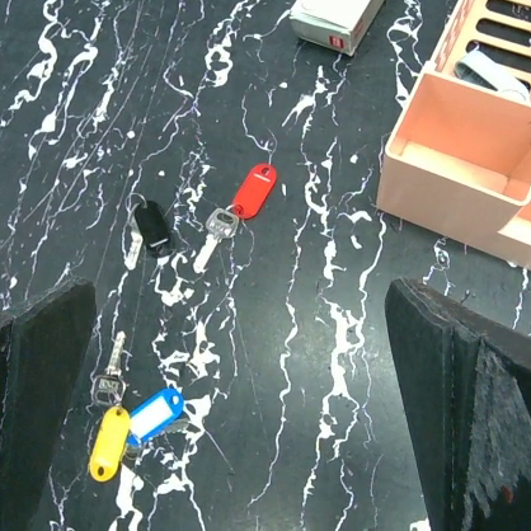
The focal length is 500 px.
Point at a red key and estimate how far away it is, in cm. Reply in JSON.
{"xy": [261, 178], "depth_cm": 39.2}
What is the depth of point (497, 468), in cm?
8.2
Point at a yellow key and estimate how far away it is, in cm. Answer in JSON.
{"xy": [114, 430], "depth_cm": 34.2}
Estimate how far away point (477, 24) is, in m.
0.409
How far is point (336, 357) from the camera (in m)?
0.344
